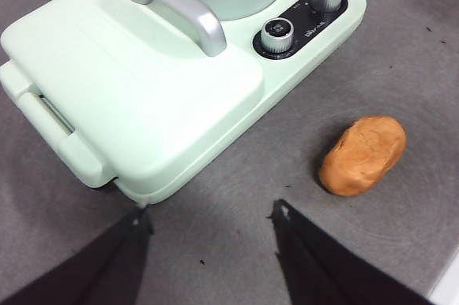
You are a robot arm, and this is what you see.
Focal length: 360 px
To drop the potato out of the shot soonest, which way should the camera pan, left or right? left
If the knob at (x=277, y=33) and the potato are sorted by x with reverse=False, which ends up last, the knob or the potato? the potato
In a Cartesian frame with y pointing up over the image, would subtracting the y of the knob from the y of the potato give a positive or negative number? negative
